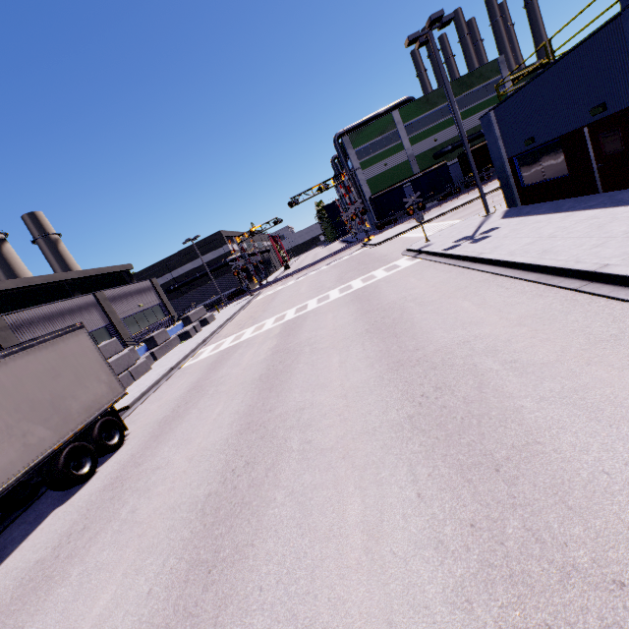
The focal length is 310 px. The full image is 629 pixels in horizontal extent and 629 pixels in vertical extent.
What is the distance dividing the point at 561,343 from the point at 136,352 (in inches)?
905

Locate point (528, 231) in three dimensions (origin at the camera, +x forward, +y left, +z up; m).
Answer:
(11.16, -7.59, 2.95)

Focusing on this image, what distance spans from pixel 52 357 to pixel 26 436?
2314 millimetres

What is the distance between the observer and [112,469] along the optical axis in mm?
8555

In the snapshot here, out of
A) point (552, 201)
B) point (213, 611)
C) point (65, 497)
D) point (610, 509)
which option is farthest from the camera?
point (552, 201)

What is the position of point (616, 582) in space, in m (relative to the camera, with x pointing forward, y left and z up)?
(2.32, -2.23, -1.97)

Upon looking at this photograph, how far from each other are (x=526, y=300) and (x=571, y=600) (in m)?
6.00

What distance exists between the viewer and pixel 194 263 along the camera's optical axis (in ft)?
173

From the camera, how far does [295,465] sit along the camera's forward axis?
5.23m

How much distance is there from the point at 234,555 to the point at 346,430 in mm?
2396

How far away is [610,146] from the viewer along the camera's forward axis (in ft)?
35.6

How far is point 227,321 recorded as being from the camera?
28.1 m

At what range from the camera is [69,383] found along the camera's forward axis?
9.11 metres

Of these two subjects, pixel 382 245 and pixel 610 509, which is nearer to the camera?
pixel 610 509

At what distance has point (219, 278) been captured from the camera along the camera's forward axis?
48.5 m

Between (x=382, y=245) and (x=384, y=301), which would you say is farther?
(x=382, y=245)

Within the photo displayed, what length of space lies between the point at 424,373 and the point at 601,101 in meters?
11.8

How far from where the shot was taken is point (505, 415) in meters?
4.24

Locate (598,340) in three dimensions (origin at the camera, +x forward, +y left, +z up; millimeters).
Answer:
(4793, -4321, -397)

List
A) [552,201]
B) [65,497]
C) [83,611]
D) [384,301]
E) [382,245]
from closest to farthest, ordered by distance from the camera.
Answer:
1. [83,611]
2. [65,497]
3. [384,301]
4. [552,201]
5. [382,245]

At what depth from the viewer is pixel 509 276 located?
864 centimetres

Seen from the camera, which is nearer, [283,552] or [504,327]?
[283,552]

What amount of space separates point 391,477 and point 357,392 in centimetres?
248
